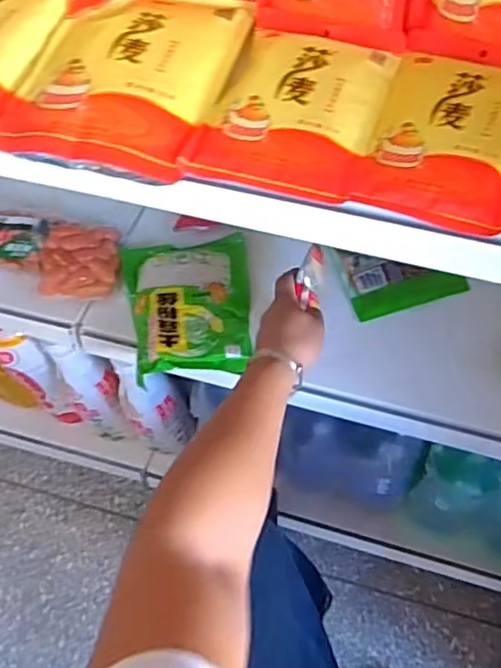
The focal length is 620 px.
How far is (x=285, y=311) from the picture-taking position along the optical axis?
586 mm

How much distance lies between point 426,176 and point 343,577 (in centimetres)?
86.4

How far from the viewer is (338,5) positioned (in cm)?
47.0

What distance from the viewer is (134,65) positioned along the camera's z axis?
460mm

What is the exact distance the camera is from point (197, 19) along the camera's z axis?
49.4 centimetres

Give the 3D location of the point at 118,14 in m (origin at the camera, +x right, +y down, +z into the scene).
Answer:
(-0.100, -0.247, 0.495)

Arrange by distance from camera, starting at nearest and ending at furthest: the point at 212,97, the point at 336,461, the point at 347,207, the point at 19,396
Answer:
the point at 347,207 → the point at 212,97 → the point at 336,461 → the point at 19,396

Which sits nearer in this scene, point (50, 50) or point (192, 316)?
point (50, 50)

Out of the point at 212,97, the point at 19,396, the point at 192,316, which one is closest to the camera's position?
the point at 212,97

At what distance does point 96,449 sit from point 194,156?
2.946ft

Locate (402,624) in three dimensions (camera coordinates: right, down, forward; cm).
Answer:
(26.1, 49.6, 102.4)

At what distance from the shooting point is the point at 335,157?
16.20 inches

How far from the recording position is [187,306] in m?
0.721

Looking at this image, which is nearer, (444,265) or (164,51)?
(444,265)

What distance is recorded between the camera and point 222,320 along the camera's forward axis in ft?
2.350

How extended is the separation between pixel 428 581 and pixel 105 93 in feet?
3.177

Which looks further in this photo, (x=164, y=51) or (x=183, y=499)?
(x=164, y=51)

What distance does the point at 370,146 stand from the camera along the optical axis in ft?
1.384

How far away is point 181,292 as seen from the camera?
2.384 feet

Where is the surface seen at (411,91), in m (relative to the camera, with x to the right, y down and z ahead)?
(0.118, -0.176, 0.438)

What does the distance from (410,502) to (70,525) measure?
61.9cm

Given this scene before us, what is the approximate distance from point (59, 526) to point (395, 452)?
26.53 inches

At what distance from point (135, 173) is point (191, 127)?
0.052 m
